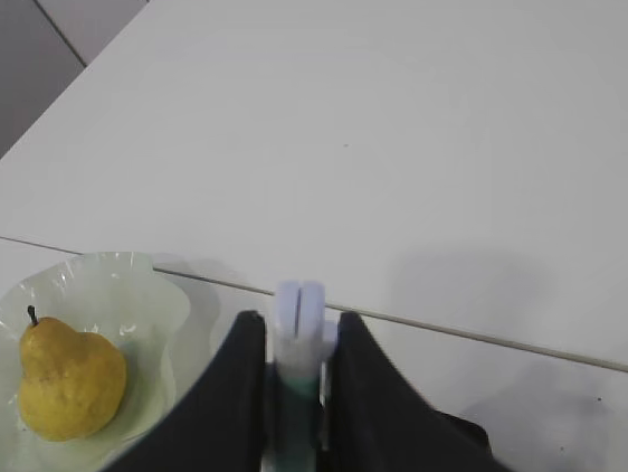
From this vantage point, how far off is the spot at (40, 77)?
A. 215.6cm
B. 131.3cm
B.
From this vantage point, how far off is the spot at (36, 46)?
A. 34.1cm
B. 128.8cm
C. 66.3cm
B.
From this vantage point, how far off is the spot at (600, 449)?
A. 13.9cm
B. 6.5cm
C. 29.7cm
C.
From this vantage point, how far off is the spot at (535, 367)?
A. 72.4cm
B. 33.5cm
B.
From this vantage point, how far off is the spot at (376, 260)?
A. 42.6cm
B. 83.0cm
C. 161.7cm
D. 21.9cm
A.
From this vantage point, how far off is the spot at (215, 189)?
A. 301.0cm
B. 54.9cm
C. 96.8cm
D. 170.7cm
B.
